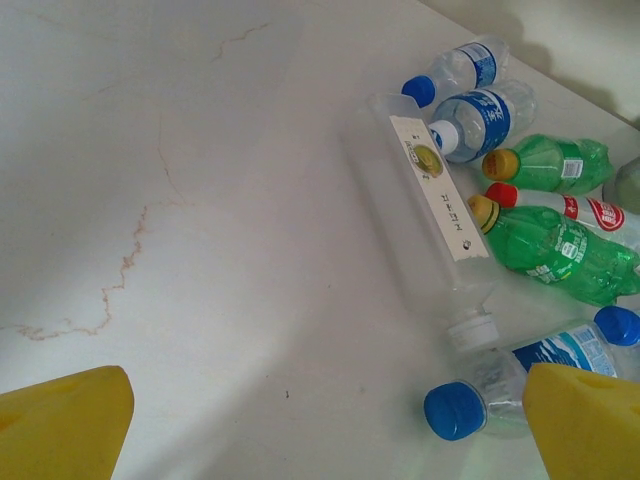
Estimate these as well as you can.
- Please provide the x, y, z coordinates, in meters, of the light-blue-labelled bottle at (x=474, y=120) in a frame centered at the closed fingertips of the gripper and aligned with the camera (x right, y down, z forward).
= (0.136, -0.141, 0.256)
